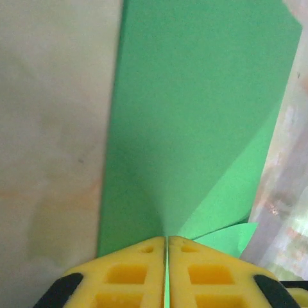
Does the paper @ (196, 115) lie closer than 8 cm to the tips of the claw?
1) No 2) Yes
2

